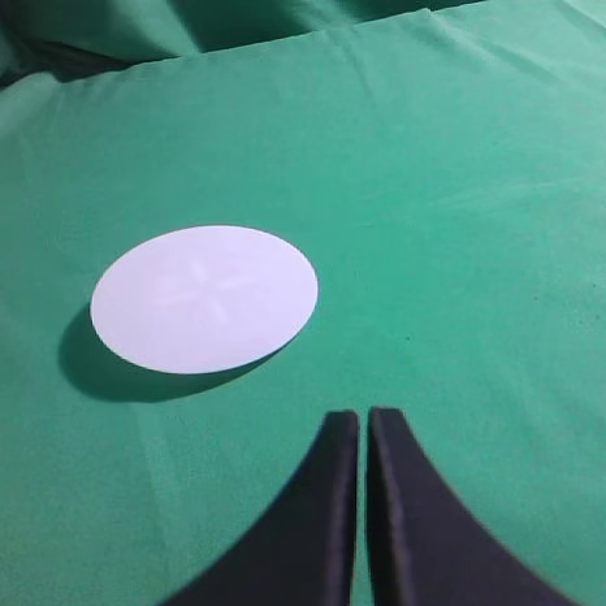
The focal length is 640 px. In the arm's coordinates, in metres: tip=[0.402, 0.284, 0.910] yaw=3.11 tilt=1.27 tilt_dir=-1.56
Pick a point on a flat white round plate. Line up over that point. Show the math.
Flat white round plate: at (203, 298)
Going straight down, the gripper lands: below the picture
Error right in the picture ≈ -0.097 m
Error up in the picture ≈ 0.190 m
Picture right, in the arm's axes = (cos(yaw), sin(yaw)) = (cos(3.11), sin(3.11)) = (-1.000, 0.032)
Picture up, in the arm's axes = (-sin(yaw), cos(yaw)) = (-0.032, -1.000)
Move = error right × picture right + error up × picture up = -0.097 × (-1.000, 0.032) + 0.190 × (-0.032, -1.000) = (0.091, -0.193) m
Target = tip + move = (0.402, 0.284) + (0.091, -0.193) = (0.493, 0.091) m
Distance to move = √(0.091² + (-0.193)²) = 0.213 m
Lined up before the move (within 0.02 m)? 0.213 ≥ 0.02, so no
